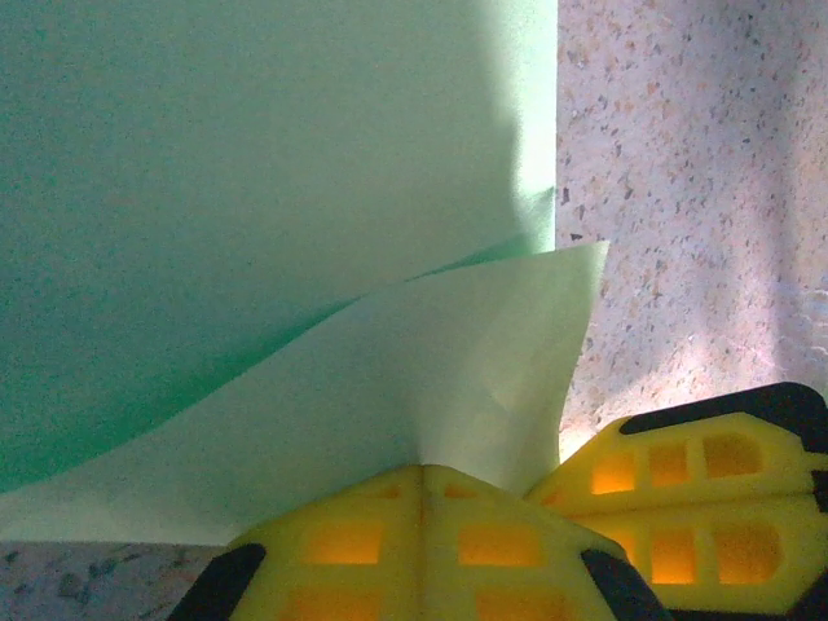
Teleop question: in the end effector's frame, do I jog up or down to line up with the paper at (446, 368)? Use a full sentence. To aim directly at the paper at (446, 368), the end effector must shift, in its own frame, up.
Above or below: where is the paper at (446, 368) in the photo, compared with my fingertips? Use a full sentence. The paper at (446, 368) appears above the fingertips in the photo.
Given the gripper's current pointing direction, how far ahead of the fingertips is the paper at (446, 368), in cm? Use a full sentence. Only counting the approach direction, the paper at (446, 368) is forward of the fingertip plane by 0.7 centimetres.
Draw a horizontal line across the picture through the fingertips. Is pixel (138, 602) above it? No.
